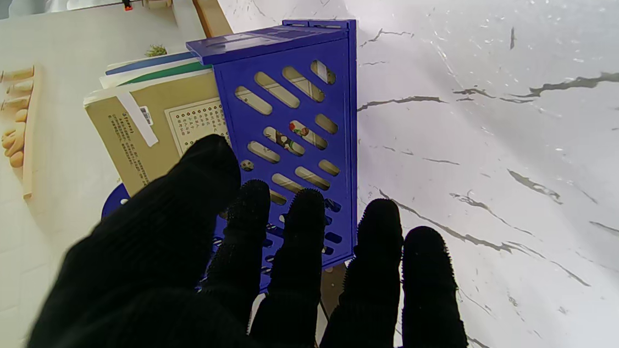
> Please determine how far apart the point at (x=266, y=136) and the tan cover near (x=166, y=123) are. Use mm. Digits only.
83
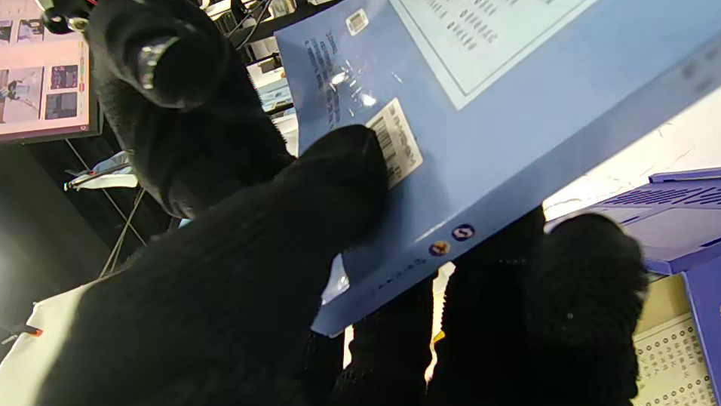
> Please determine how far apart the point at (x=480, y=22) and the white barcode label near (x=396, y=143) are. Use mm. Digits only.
39
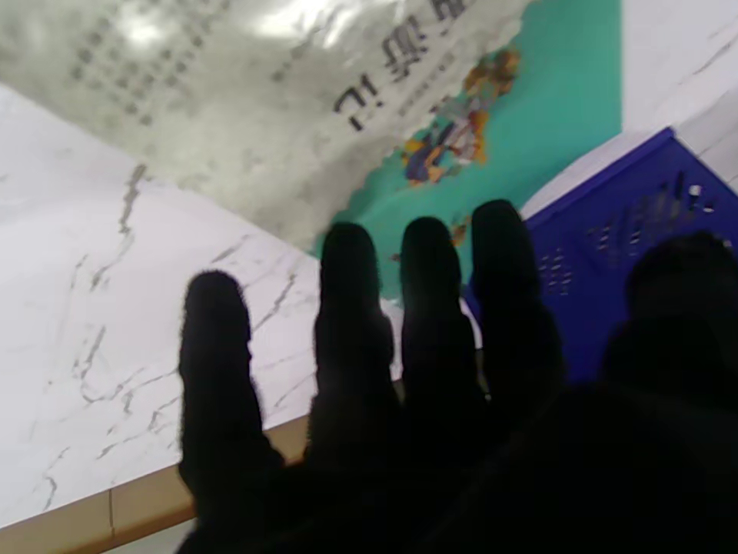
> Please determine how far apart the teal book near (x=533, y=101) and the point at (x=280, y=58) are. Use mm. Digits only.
117
